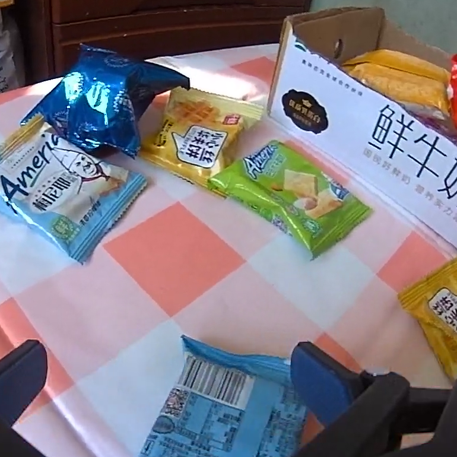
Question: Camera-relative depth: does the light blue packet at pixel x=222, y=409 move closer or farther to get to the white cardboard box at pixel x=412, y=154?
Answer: farther

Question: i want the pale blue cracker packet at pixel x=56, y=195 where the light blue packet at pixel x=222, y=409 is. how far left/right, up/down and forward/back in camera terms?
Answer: right 0.084 m / down 0.093 m / back 0.073 m

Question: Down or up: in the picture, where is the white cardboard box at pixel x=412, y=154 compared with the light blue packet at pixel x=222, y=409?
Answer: up

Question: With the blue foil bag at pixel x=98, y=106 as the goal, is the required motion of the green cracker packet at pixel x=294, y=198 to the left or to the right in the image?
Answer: left

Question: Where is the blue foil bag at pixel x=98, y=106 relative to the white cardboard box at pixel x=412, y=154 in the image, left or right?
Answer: left

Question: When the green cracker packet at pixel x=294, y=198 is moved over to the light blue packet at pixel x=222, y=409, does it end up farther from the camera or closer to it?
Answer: closer

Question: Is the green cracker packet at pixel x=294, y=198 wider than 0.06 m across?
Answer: yes

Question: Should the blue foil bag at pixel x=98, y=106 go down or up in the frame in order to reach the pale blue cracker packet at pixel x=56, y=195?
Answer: down

